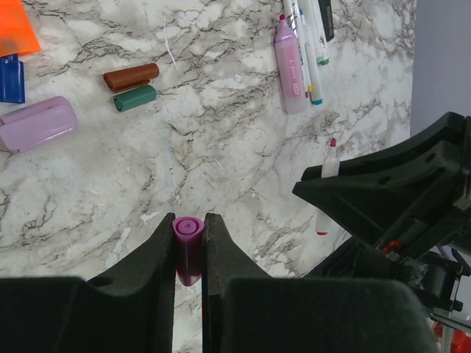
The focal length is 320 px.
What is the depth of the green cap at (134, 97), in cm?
23.3
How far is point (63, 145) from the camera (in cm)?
21.2
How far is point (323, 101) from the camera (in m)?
0.415
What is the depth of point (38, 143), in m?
0.190
